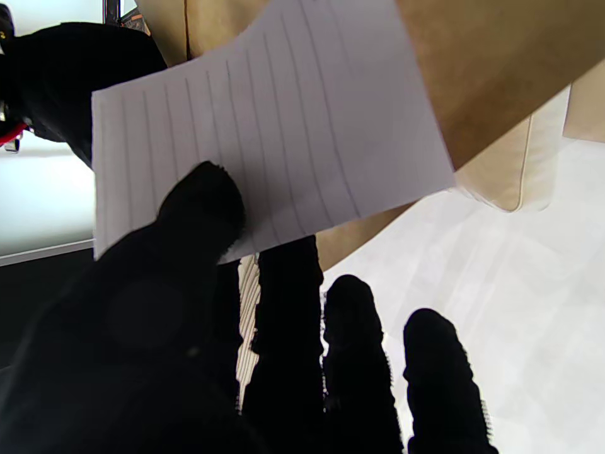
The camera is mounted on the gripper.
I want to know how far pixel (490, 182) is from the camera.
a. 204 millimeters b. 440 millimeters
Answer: b
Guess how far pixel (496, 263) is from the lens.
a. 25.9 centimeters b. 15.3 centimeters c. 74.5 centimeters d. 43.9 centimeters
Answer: d
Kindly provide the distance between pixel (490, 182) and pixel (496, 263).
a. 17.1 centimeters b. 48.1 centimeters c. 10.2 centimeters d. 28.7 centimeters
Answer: c
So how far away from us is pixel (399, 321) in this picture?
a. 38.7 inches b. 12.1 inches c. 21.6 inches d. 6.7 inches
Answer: c
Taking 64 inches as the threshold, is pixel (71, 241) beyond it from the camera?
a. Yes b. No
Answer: a
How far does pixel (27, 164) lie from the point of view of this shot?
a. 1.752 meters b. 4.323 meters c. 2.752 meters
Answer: c
